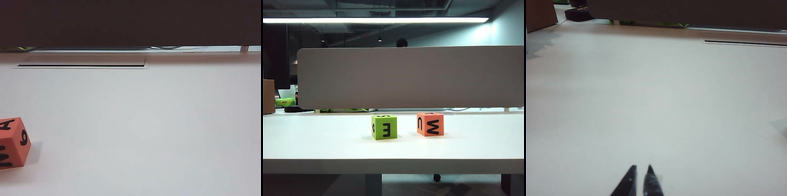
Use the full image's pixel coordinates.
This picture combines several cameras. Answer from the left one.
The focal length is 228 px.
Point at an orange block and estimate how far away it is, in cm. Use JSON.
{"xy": [5, 143], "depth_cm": 28.9}
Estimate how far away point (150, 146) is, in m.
0.34
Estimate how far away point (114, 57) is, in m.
0.71
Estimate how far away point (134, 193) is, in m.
0.27
